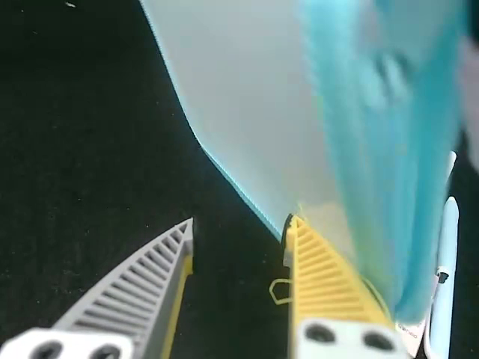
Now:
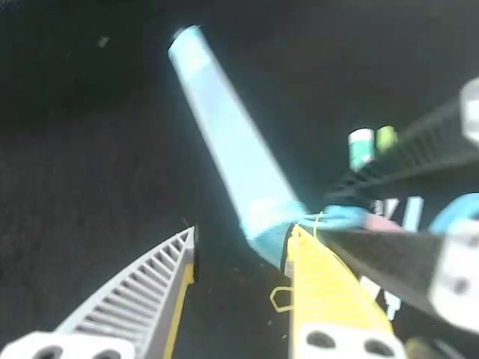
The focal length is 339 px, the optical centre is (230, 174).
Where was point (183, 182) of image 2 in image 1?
[139, 182]
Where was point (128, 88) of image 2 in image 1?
[87, 66]
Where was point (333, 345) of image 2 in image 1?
on the gripper
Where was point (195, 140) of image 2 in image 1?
[163, 134]
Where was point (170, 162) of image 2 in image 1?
[124, 155]
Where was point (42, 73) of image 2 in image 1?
out of view
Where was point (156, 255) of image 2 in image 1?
on the gripper
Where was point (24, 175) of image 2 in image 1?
out of view
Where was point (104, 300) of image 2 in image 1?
on the gripper
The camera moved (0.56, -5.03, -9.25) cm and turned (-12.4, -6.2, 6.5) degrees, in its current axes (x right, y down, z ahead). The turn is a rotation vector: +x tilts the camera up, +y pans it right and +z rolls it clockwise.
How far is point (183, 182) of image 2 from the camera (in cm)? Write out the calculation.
In image 1: (139, 182)
Lens distortion: small
With the camera's turn undone = (139, 182) rotated by (12.4, 6.2, -6.5) degrees = (174, 117)
Shift in y = 117 - 182 = -65 px
Pixels from centre = 117 - 174 = -57 px
Depth = (focal length · move down - pixels from centre · move ahead) / shift = (339 · (-5.03) - (-57) · (-9.25)) / (-65) = (-1705.17 - 527.25) / (-65) = -2232.42 / (-65) = 34.3 cm
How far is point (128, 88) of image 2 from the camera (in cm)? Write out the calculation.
In image 1: (87, 66)
Lens distortion: small
With the camera's turn undone = (87, 66) rotated by (12.4, 6.2, -6.5) degrees = (102, 1)
Shift in y = 1 - 88 = -87 px
Pixels from centre = 1 - 174 = -173 px
Depth = (focal length · move down - pixels from centre · move ahead) / shift = (339 · (-5.03) - (-173) · (-9.25)) / (-87) = (-1705.17 - 1600.25) / (-87) = -3305.42 / (-87) = 38.0 cm
